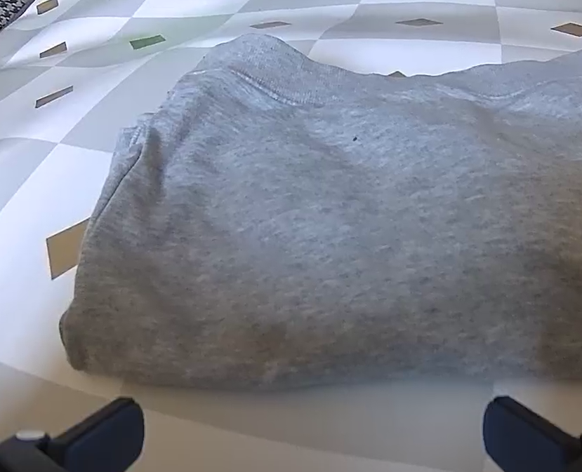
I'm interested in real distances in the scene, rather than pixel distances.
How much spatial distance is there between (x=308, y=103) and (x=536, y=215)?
0.640ft

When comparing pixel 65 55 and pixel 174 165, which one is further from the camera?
pixel 65 55

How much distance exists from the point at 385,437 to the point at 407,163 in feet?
0.412

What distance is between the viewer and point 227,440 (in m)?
0.214

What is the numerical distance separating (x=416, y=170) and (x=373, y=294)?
70mm

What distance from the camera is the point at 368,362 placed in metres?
0.201

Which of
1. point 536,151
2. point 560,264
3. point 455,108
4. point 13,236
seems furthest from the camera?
point 13,236

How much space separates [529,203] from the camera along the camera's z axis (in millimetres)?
198

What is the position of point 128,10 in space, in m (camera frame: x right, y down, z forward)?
(-0.257, -0.359, 0.745)

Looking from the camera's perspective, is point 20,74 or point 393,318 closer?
point 393,318

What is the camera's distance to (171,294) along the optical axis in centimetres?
24.8

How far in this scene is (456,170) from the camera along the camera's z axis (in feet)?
0.731

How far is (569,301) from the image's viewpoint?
0.188 metres

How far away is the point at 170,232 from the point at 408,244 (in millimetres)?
125

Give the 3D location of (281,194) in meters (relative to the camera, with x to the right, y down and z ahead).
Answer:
(-0.005, -0.020, 0.254)

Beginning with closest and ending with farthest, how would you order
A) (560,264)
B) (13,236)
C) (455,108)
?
(560,264)
(455,108)
(13,236)

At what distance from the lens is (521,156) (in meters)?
0.219

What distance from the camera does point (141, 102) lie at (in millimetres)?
449

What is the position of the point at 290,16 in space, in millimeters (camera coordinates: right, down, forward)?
(-3, -279, 623)

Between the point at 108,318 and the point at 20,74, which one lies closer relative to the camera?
the point at 108,318

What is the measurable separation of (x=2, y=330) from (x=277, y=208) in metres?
0.185

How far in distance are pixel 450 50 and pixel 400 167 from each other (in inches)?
9.62

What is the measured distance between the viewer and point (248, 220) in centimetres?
25.8
